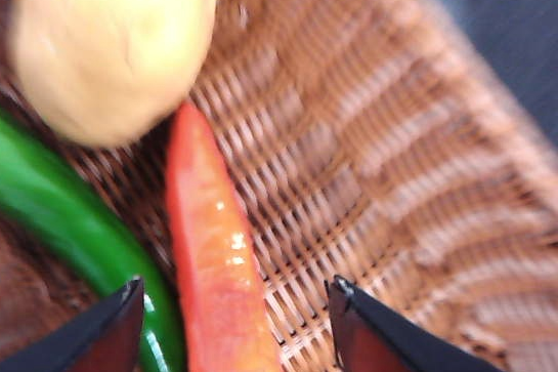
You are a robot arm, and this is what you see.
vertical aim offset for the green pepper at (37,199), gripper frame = 0.014m up
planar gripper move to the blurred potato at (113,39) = 0.039m left, 0.067m up
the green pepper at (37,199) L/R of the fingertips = Left
